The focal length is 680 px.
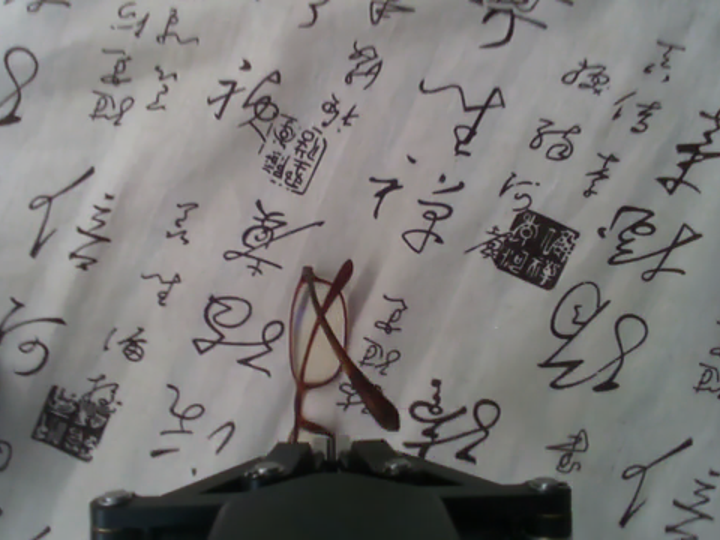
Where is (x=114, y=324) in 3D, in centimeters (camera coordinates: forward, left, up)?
(32.2, 11.7, -2.6)

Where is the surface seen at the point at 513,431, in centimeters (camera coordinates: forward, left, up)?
(31.9, -7.2, -7.5)

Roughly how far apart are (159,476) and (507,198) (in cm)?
21.1

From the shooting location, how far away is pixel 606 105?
0.312 meters

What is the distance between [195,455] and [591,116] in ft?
0.799

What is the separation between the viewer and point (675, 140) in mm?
312

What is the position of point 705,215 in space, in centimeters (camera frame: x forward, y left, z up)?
(31.3, -15.7, 2.5)

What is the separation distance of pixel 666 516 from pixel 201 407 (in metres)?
0.222

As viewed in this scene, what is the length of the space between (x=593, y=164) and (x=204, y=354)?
20.2 centimetres

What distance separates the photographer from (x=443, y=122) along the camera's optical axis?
31.4 cm

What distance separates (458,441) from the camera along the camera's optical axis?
32.0cm

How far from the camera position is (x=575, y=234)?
315 mm

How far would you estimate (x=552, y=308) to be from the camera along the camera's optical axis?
1.039 ft

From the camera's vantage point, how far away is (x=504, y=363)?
318 mm

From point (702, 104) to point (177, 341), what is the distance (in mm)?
265

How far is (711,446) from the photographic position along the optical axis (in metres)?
0.316

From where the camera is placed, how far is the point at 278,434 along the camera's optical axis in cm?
32.2

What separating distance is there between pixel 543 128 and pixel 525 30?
45 mm
